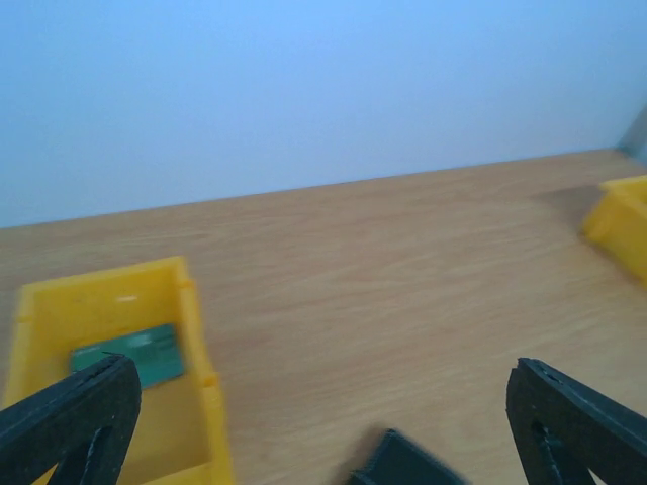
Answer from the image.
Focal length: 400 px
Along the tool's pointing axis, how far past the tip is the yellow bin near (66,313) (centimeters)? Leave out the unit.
18.4
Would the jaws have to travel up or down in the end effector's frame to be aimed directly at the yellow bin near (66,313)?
down
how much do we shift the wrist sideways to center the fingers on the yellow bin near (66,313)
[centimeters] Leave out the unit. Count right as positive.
-20.9
